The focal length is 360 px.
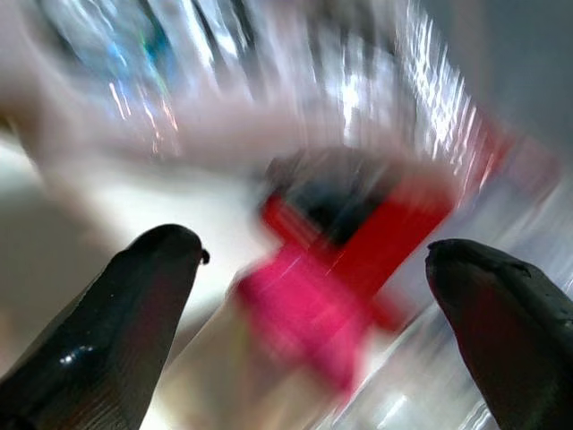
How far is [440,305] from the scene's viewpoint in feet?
0.319

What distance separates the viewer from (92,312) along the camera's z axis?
0.060 m

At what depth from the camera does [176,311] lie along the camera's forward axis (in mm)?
87

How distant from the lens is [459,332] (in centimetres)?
8.6

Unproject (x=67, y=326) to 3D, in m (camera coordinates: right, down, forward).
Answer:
(-0.035, 0.019, 0.058)

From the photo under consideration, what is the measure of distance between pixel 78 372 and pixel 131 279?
1.8 cm

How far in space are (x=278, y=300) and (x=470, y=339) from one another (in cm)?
8.7

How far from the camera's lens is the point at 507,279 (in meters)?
0.071

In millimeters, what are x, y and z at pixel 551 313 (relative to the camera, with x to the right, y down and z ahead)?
(46, 18, 62)

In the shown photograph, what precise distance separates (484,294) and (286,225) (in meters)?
0.363

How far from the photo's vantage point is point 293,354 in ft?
0.458

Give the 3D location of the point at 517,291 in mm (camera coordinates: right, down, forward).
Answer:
(44, 15, 69)

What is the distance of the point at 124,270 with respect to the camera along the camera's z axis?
0.069 meters

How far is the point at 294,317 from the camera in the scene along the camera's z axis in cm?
15.2

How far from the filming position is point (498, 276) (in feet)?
0.240
